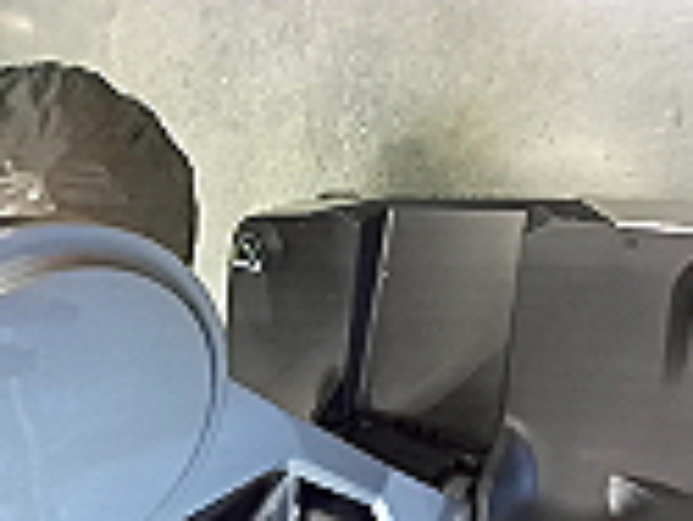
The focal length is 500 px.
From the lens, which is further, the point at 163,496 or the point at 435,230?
the point at 435,230

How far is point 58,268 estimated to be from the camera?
0.217 m

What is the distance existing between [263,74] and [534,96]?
565 mm

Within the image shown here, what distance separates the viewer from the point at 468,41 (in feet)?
2.390

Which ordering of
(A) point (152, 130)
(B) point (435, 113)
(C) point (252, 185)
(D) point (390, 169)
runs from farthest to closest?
(C) point (252, 185), (D) point (390, 169), (B) point (435, 113), (A) point (152, 130)

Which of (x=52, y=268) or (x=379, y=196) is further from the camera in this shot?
(x=379, y=196)

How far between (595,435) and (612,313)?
10.1 centimetres

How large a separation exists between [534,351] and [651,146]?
0.348 meters

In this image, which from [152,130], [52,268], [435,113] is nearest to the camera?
[52,268]

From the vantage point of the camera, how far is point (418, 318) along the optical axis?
1.807 feet

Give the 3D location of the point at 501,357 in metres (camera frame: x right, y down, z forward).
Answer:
(0.152, 0.095, 0.480)

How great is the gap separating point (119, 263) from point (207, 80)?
3.291ft

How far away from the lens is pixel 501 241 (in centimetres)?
49.9

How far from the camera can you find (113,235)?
23.8cm

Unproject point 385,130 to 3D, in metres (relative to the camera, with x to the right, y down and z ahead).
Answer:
(0.066, -0.219, 0.838)

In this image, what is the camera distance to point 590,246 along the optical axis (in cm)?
40.0

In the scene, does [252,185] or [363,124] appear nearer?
[363,124]

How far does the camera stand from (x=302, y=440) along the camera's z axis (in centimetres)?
34.1

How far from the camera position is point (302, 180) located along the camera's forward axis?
3.203ft

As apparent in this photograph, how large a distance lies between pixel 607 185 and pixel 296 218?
0.402m

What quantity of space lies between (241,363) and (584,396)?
44.8 cm

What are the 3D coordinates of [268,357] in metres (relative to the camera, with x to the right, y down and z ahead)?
(-0.098, 0.125, 0.654)

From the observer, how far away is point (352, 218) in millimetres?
579
